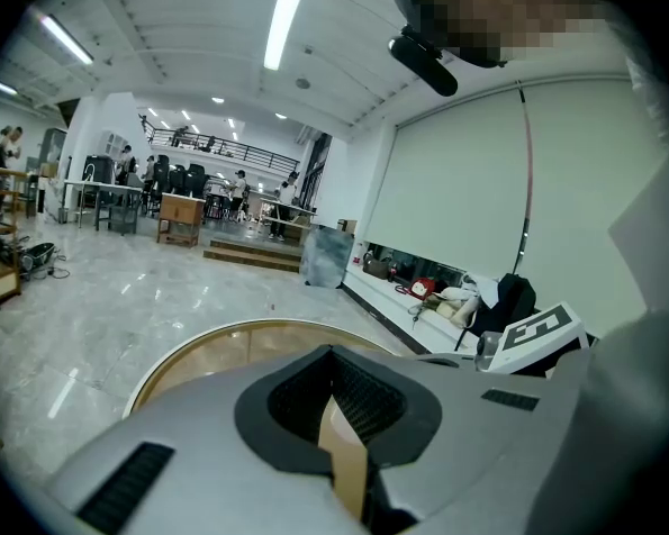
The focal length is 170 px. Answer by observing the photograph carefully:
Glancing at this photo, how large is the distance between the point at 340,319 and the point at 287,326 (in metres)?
1.061

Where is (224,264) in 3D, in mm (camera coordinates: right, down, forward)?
(-1384, -31, 1903)

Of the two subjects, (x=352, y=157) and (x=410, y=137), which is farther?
(x=352, y=157)

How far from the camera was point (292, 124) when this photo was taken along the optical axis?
13.192 feet

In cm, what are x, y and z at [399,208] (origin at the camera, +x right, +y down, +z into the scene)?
(75.5, -67.9, 183.7)

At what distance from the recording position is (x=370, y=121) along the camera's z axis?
2.170 metres

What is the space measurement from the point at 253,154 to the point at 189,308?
5.041 metres

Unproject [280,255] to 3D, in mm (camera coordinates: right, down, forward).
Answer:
(-877, -192, 2675)

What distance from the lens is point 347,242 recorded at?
2.184 meters

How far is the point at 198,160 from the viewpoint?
3.648 metres

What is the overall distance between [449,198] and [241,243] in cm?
271.6

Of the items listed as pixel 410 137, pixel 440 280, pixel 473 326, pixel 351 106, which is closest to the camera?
pixel 473 326

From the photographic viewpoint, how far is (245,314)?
3.675ft

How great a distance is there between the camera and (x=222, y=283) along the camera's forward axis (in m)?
1.423

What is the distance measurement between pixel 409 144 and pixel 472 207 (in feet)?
4.067

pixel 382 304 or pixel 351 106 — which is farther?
pixel 351 106

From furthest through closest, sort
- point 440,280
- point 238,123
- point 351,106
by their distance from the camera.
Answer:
point 238,123 → point 351,106 → point 440,280

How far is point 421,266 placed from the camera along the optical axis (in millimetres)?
1546

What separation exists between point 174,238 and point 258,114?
4203 millimetres

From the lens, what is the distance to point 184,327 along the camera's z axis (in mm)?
758

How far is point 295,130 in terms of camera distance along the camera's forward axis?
4.163 meters

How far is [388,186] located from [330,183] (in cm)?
163.4

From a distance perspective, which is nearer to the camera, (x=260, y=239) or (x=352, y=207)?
(x=352, y=207)
